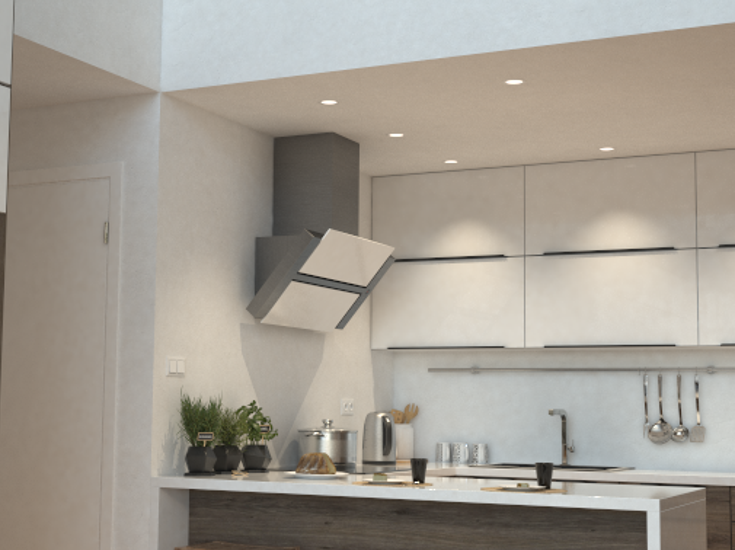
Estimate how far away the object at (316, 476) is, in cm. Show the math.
Edges: (284, 476), (348, 476)
Physical size ≈ 26.0 cm
Size in the image = 348 − 284 = 64 px
Focal length ≈ 1290 px
Distance = focal length × physical size / size in the image = 1290 × 26.0 / 64 = 524.1 cm
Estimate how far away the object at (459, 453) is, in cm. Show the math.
Edges: (436, 453), (488, 453)
Physical size ≈ 28.2 cm
Size in the image = 488 − 436 = 52 px
Distance = focal length × physical size / size in the image = 1290 × 28.2 / 52 = 699.6 cm
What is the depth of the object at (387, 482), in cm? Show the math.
Edges: (358, 482), (411, 483)
Physical size ≈ 20.0 cm
Size in the image = √((411 − 358)² + (483 − 482)²) = 53 px
Distance = focal length × physical size / size in the image = 1290 × 20.0 / 53 = 486.8 cm
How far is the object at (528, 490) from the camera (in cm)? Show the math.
Edges: (480, 488), (565, 490)
Physical size ≈ 29.9 cm
Size in the image = √((565 − 480)² + (490 − 488)²) = 85 px
Distance = focal length × physical size / size in the image = 1290 × 29.9 / 85 = 453.8 cm
